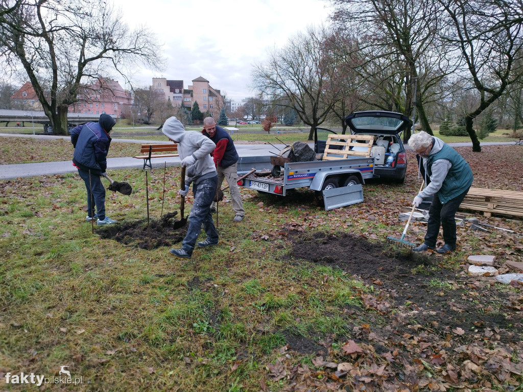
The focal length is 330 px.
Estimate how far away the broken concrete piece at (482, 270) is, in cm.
431.2
